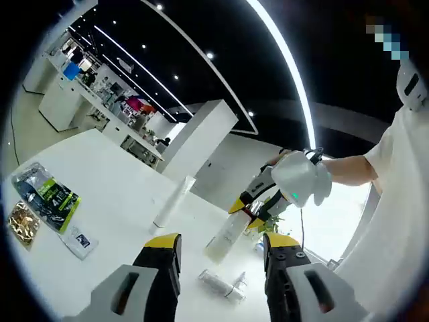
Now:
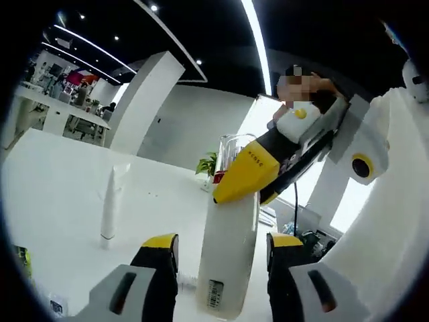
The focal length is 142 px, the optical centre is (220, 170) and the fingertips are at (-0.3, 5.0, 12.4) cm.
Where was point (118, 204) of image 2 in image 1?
[175, 207]
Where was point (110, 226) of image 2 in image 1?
[166, 217]
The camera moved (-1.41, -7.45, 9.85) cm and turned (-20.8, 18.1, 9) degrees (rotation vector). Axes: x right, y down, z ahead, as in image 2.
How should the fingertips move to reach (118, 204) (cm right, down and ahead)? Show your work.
Match in image 1: (175, 207)
Lens distortion: too large to triangulate
Depth ≈ 19.9 cm
Right of the camera ≈ -18.3 cm
Down from the camera ≈ 6.2 cm
Offset = (right, down, depth) - fingertips = (-18.3, 6.2, 19.9) - (-0.3, 5.0, 12.4) = (-18.0, 1.2, 7.5) cm
Between the fingers? no
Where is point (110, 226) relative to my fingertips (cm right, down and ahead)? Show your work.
Match in image 1: (166, 217)
Lens distortion: too large to triangulate
Depth ≈ 18.6 cm
Right of the camera ≈ -20.2 cm
Down from the camera ≈ 10.3 cm
Offset = (right, down, depth) - fingertips = (-20.2, 10.3, 18.6) - (-0.3, 5.0, 12.4) = (-19.9, 5.3, 6.2) cm
Between the fingers? no
